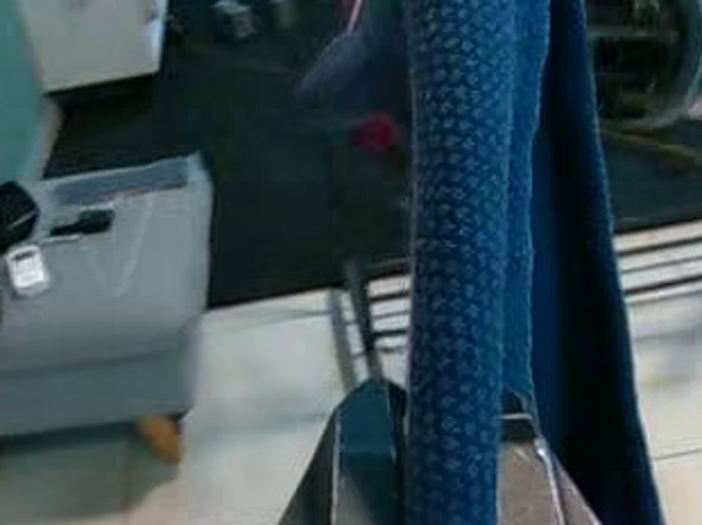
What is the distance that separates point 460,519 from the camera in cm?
7.2

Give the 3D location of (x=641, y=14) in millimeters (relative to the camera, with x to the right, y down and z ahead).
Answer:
(129, -111, 412)

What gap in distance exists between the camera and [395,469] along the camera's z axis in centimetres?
7.6

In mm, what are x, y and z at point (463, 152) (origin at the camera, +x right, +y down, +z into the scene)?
(9, -9, 76)

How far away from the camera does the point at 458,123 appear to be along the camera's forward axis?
77mm

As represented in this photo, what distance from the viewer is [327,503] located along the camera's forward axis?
0.238ft

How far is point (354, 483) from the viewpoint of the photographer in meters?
0.074

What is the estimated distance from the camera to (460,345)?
75 millimetres

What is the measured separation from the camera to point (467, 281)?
0.074m

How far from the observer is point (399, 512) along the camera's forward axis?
7.3 cm

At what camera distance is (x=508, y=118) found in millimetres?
78
